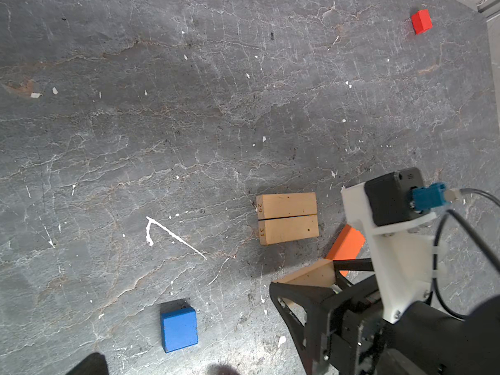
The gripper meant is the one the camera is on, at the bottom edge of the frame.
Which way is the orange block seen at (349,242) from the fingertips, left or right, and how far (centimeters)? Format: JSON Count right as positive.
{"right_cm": 13.9}
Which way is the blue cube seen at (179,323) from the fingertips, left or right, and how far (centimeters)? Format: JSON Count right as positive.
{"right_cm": -5.6}
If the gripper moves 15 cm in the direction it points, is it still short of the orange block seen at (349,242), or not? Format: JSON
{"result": true}
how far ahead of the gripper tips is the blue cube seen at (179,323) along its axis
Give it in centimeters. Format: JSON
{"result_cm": 12.1}
